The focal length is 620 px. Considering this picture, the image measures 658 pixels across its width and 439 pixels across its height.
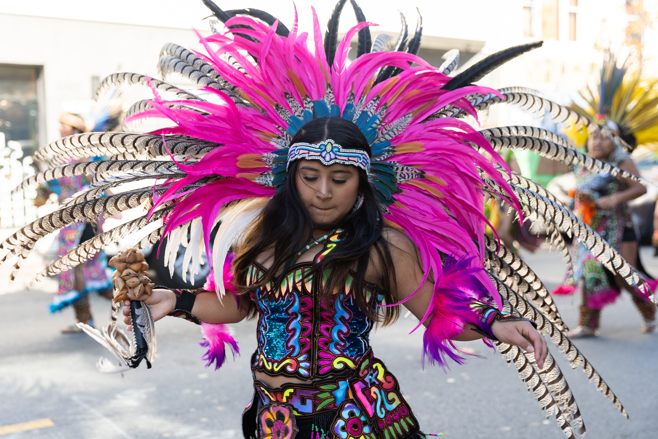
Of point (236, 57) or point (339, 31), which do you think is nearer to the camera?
point (236, 57)

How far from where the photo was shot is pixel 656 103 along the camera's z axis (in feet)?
20.2

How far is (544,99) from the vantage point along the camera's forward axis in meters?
2.29

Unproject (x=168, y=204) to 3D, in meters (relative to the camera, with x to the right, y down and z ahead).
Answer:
(-0.58, -0.05, 2.25)

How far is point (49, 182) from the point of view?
604 cm

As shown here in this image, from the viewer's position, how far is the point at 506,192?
219 cm

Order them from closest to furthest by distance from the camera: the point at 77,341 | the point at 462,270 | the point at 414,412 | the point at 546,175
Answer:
the point at 462,270 < the point at 414,412 < the point at 77,341 < the point at 546,175

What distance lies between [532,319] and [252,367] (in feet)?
3.27

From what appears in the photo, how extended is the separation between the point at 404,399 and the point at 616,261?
93 centimetres

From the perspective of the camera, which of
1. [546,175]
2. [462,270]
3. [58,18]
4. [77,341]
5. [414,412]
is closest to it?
[462,270]

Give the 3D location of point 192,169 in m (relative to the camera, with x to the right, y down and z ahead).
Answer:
(-0.47, -0.17, 2.12)

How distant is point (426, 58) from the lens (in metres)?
16.3

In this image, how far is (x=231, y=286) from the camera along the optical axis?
7.29ft

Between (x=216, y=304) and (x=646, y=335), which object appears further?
(x=646, y=335)

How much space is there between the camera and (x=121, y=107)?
19.5ft

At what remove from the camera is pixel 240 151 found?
2178mm

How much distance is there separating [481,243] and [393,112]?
1.83 ft

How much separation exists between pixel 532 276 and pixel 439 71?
83 centimetres

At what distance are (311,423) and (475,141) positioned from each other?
1100 mm

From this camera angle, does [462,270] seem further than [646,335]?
No

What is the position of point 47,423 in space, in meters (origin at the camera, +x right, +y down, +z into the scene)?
(-1.79, 1.29, 3.94)

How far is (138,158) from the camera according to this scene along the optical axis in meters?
2.36

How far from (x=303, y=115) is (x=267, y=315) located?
0.71 metres
